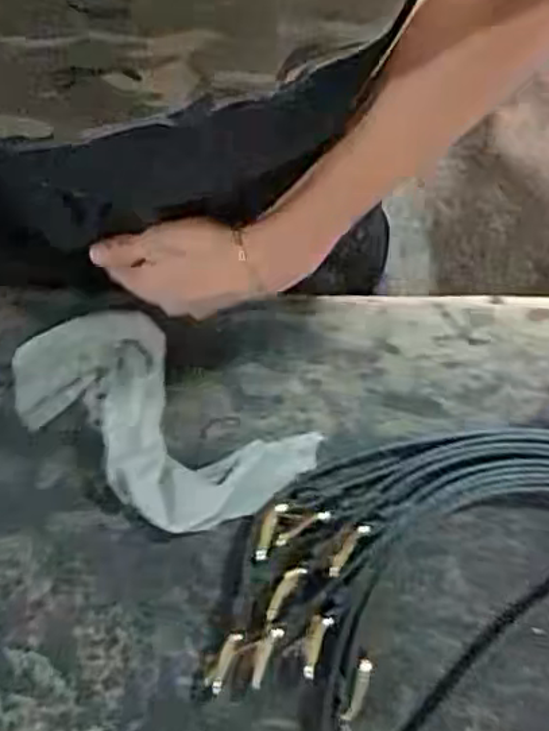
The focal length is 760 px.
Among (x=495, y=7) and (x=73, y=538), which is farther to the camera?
(x=73, y=538)

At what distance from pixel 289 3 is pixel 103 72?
0.083 metres

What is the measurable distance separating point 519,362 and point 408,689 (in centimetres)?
24.6

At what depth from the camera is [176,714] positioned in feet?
1.811

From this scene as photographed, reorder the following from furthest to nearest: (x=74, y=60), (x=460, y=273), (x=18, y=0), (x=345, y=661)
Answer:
(x=460, y=273), (x=345, y=661), (x=74, y=60), (x=18, y=0)

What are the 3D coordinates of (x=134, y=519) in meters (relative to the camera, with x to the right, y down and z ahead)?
(-0.103, 0.111, 0.565)

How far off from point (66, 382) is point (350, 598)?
25.0 centimetres

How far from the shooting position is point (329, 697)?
538mm

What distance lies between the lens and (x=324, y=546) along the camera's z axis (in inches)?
21.48

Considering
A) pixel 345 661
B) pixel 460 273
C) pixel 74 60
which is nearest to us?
pixel 74 60

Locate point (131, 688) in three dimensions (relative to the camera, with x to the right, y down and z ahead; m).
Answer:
(-0.100, 0.221, 0.550)

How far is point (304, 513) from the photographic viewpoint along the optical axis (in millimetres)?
544

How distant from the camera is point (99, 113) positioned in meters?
0.316

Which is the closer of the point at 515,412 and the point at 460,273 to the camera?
the point at 515,412

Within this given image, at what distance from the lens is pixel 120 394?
1.738ft

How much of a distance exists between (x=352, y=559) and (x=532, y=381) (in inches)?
7.47

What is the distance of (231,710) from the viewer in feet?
1.823

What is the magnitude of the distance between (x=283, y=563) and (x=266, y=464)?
2.65 inches

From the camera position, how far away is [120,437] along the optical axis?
1.739 feet

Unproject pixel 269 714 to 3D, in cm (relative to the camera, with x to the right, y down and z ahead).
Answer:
(-0.5, 23.8, 55.8)

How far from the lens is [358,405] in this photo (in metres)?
0.591

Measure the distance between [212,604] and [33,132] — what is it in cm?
37.0

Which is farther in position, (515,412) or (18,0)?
(515,412)
